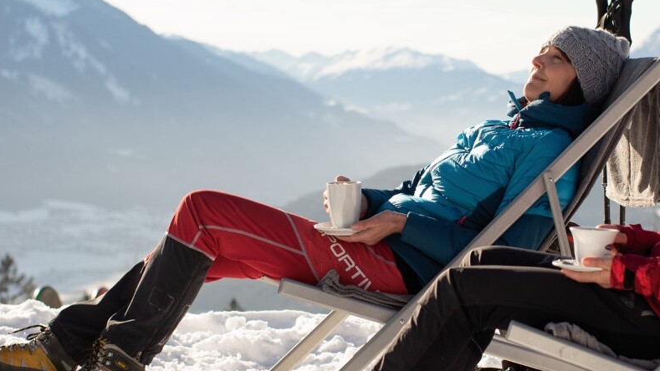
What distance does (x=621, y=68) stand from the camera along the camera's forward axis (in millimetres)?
4333

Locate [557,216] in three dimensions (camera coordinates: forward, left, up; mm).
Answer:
(3947, -780, -108)

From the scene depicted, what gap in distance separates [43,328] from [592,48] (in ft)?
7.29

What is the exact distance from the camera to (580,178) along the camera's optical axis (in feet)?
13.7

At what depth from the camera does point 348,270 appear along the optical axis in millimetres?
3921

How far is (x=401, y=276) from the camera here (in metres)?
3.95

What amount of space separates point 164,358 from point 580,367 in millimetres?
2552

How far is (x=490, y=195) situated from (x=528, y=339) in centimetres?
120

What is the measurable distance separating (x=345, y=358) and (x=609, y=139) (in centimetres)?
178

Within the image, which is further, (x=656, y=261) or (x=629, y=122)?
(x=629, y=122)

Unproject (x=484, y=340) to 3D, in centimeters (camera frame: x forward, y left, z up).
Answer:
(315, -42, -42)

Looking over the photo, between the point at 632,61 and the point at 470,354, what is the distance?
1662mm

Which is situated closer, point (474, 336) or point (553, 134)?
point (474, 336)

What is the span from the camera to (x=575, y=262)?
304 centimetres

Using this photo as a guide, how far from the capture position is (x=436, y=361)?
10.1 feet

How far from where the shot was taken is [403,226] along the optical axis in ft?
12.9

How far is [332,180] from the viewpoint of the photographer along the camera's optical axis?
4.10 m

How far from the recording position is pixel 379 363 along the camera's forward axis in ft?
10.2

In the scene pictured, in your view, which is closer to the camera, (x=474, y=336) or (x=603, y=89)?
(x=474, y=336)

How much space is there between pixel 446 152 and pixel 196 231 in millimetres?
1060

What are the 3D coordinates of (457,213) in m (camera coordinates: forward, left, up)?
(4.15, -0.46, -0.10)
